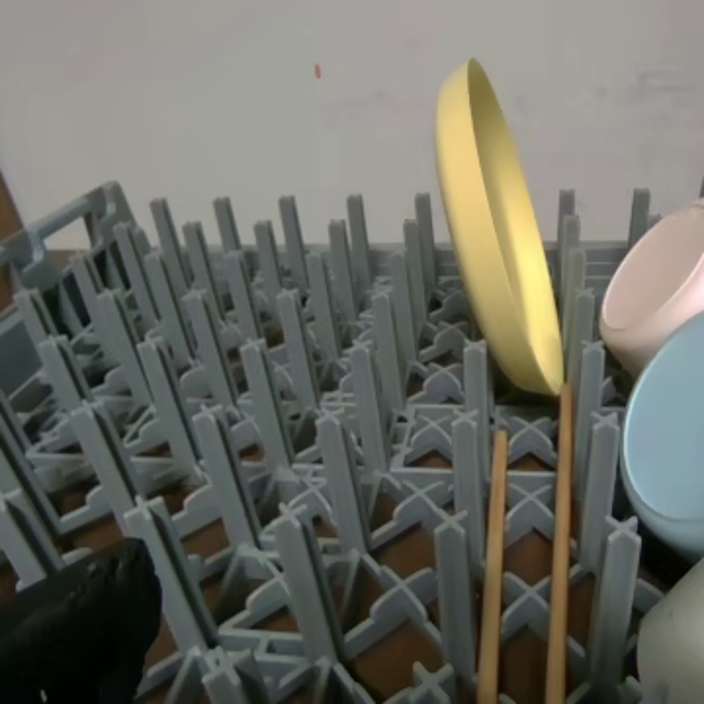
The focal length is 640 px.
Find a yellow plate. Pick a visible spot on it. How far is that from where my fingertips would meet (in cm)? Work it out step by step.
Where the fingertips would meet: at (436, 578), depth ≈ 9.5 cm
Yellow plate: at (466, 110), depth ≈ 27.4 cm
Ahead = object depth - fingertip depth = 27.4 - 9.5 = 17.9 cm
Right of the fingertips ≈ 1.1 cm
Down from the fingertips ≈ -13.8 cm
Total distance = sqrt(ahead^2 + right^2 + down^2) = sqrt(17.9^2 + 1.1^2 + (-13.8)^2) = 22.6 cm
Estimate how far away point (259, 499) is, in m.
0.323
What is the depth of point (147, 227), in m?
0.649
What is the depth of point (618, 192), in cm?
56.8
